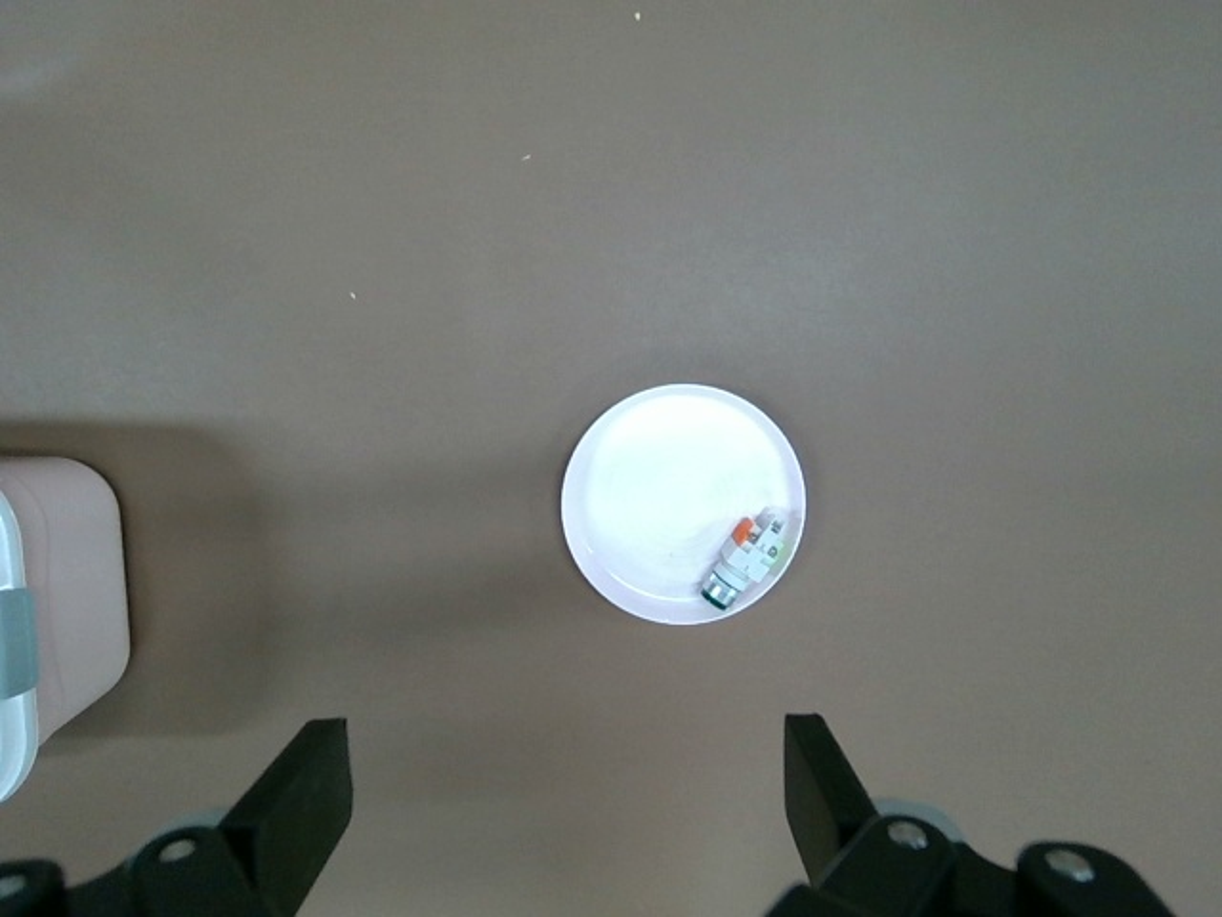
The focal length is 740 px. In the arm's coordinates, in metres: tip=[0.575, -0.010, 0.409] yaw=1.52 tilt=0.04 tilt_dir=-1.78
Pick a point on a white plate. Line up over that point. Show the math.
White plate: at (684, 459)
Where the gripper would land: (619, 481)
Gap right in the image ≈ 0.050 m
Gap up in the image ≈ 0.017 m
Image right, in the arm's axes = (cos(yaw), sin(yaw)) = (cos(1.52), sin(1.52)) = (0.051, 0.999)
Image up, in the arm's axes = (-sin(yaw), cos(yaw)) = (-0.999, 0.051)
Move = gap right * image right + gap up * image up = 0.050 * (0.051, 0.999) + 0.017 * (-0.999, 0.051) = (-0.014, 0.051) m
Goal = tip + move = (0.575, -0.010) + (-0.014, 0.051) = (0.561, 0.041) m
Length of the move = sqrt((-0.014)^2 + 0.051^2) = 0.053 m
Lined up before the move (within 0.02 m)? 0.053 >= 0.02, so no
